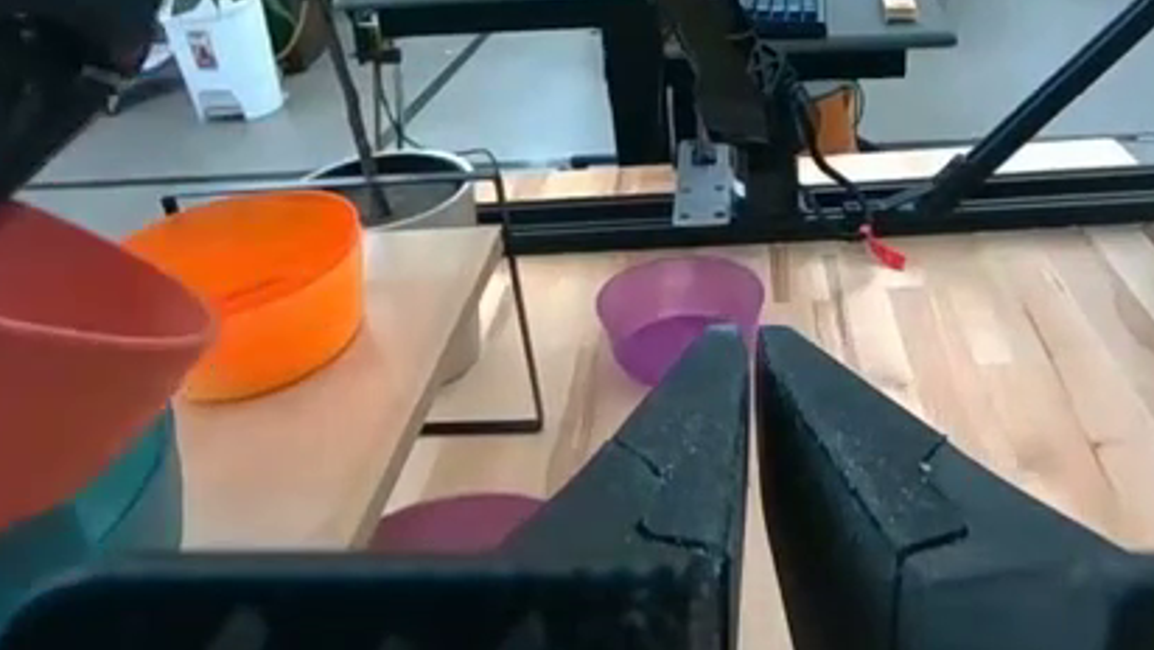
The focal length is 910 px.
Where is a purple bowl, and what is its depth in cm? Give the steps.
Location: (679, 295)
Edge pixels: (610, 339), (758, 278)
Size in the image = sqrt((758 - 610)^2 + (339 - 278)^2) = 160 px
Real size ≈ 11.5 cm
Depth = focal length * real size / size in the image = 910 * 11.5 / 160 = 65.4 cm
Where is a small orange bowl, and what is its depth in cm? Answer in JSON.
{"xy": [261, 250], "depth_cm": 46.3}
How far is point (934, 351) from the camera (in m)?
0.625
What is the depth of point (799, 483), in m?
0.081
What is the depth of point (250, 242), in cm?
46.1
